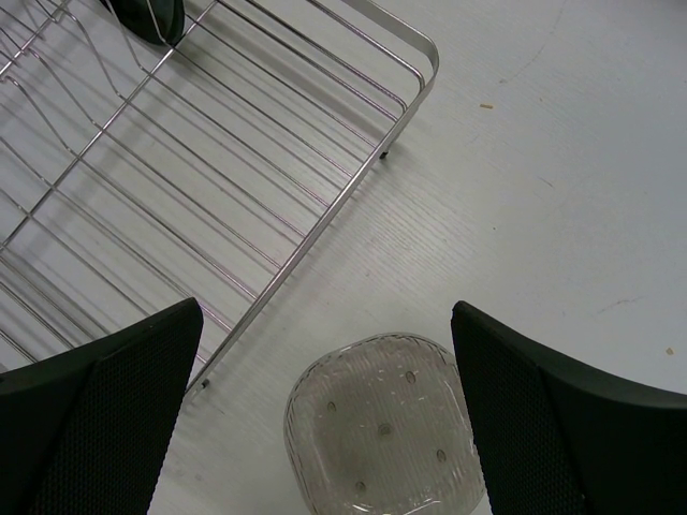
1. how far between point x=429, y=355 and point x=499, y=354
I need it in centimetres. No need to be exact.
Close to 23 cm.
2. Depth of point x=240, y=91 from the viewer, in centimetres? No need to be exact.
I'd estimate 37 cm.
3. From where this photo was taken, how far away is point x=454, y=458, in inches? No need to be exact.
Its depth is about 13 in.
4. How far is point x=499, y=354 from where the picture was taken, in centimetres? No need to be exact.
Depth: 10 cm.
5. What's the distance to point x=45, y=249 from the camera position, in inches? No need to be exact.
Somewhere near 14 in.
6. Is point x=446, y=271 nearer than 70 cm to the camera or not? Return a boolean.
True
